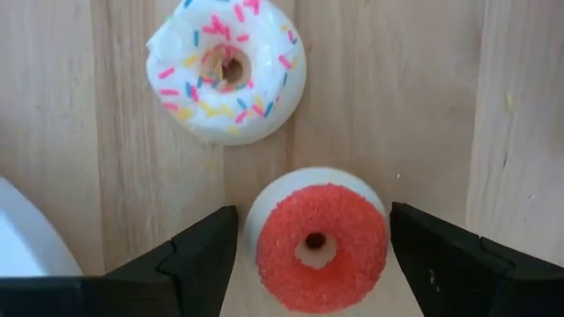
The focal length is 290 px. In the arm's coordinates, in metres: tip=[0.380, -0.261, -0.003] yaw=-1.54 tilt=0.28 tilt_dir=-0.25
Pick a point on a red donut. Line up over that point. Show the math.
Red donut: at (322, 239)
Going straight down, the gripper lands at: (310, 211)
Gap right in the image ≈ 0.001 m
Gap up in the image ≈ -0.005 m
Image right, in the arm's axes = (cos(yaw), sin(yaw)) = (cos(-1.54), sin(-1.54)) = (0.031, -1.000)
Image up, in the arm's axes = (-sin(yaw), cos(yaw)) = (1.000, 0.031)
Move = gap right × image right + gap up × image up = 0.001 × (0.031, -1.000) + (-0.005) × (1.000, 0.031) = (-0.005, -0.001) m
New position = tip + move = (0.380, -0.261) + (-0.005, -0.001) = (0.375, -0.262) m
Distance to move = √((-0.005)² + (-0.001)²) = 0.005 m
Lined up to begin with (within 0.02 m)? 0.005 < 0.02, so yes
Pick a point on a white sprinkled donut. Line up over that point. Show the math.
White sprinkled donut: at (227, 69)
Going straight down, the gripper lands at: (310, 211)
Gap right in the image ≈ -0.029 m
Gap up in the image ≈ 0.051 m
Image right, in the arm's axes = (cos(yaw), sin(yaw)) = (cos(-1.54), sin(-1.54)) = (0.031, -1.000)
Image up, in the arm's axes = (-sin(yaw), cos(yaw)) = (1.000, 0.031)
Move = gap right × image right + gap up × image up = -0.029 × (0.031, -1.000) + 0.051 × (1.000, 0.031) = (0.050, 0.031) m
New position = tip + move = (0.380, -0.261) + (0.050, 0.031) = (0.430, -0.230) m
Distance to move = √(0.050² + 0.031²) = 0.059 m
Lined up to begin with (within 0.02 m)? 0.059 ≥ 0.02, so no
